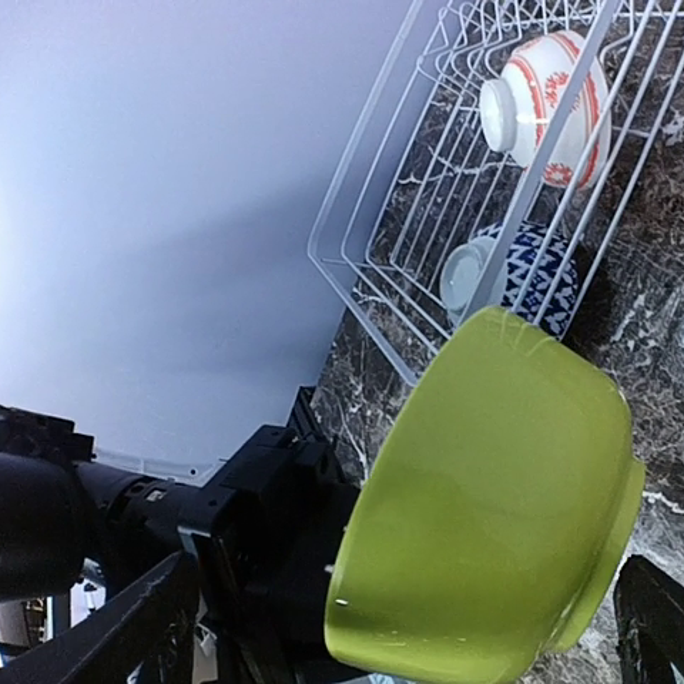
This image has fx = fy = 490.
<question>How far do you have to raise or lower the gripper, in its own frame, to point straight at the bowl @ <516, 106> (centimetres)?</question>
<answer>10.1 up</answer>
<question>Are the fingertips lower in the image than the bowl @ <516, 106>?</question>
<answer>yes</answer>
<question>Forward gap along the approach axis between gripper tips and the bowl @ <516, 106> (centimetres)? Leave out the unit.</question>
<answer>24.7</answer>
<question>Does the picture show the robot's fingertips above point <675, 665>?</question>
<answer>yes</answer>
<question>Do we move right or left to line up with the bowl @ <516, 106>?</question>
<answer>right</answer>
